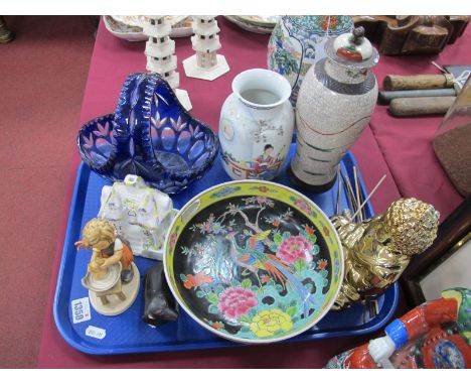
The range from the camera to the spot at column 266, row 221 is 1.00 m.
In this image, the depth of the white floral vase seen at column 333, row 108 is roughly 0.89 m.
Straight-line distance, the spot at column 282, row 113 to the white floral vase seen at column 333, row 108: 0.08 m.
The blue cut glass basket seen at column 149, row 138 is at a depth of 0.91 m.
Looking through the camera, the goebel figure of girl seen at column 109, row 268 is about 0.85 m away.
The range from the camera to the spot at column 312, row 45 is 0.98 m.
